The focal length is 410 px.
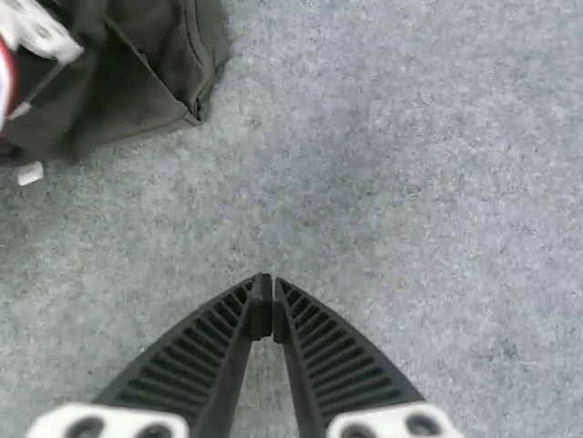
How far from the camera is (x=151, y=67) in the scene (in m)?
0.284

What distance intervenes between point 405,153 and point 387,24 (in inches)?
4.28

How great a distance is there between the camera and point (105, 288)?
267 mm

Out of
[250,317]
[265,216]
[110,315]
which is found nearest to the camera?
[250,317]

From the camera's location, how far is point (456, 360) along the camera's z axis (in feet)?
1.065

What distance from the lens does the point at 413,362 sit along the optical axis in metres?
0.316

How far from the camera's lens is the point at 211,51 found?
30.1 centimetres

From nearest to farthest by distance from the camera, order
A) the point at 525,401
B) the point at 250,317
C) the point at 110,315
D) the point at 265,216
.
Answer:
the point at 250,317
the point at 110,315
the point at 265,216
the point at 525,401

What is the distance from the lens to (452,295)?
330 mm

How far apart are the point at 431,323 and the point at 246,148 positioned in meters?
0.196

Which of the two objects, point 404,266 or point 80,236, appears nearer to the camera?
point 80,236

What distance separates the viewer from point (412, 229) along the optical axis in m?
0.327

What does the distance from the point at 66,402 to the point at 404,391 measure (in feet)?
0.828

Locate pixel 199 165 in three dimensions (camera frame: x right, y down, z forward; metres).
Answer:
(-0.072, -0.038, 0.291)

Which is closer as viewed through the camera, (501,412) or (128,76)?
(128,76)

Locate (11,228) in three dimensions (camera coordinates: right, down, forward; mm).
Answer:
(-182, 6, 259)

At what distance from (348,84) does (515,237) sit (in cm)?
19.0

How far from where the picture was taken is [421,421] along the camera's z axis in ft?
0.246

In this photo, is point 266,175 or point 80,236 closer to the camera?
point 80,236

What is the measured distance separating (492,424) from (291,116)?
0.288 metres

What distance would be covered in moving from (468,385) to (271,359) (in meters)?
0.160

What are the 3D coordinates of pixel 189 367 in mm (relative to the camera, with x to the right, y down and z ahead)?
(-25, 33, 93)

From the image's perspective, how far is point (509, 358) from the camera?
1.100ft
